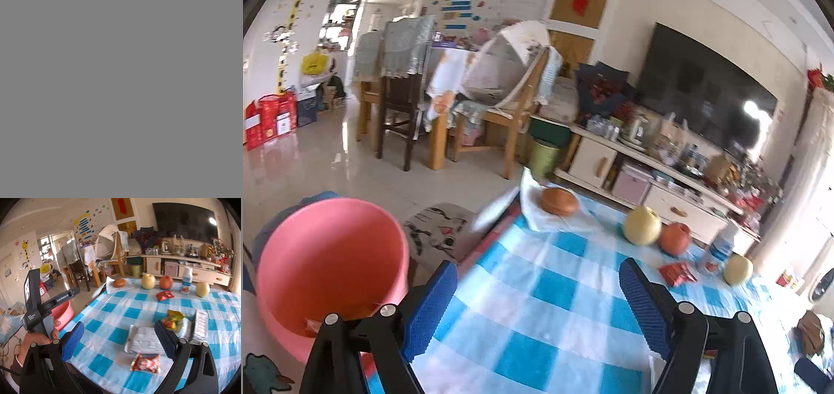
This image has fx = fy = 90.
Ranking the red apple @ 166,282 and the brown bun @ 119,282 by distance from the camera, which comes out farther? -> The brown bun.
The small red snack packet @ 165,295 closer than the red candy wrapper @ 145,363? True or false? -> False.
What is the distance between the red apple @ 166,282 and pixel 140,335, measured point to point? -> About 30.6 centimetres.
depth from camera for pixel 154,368 -> About 15.5 centimetres.
What's the z-distance of pixel 104,322 from the camera? -> About 33.2 centimetres.
How far off is the small white bottle @ 186,281 from whoever took this picture? -> About 33.3 centimetres.
Based on this photo, what's the distance between the yellow-and-red snack bag @ 173,318 and the yellow pear @ 148,281? -> About 24.8 centimetres.
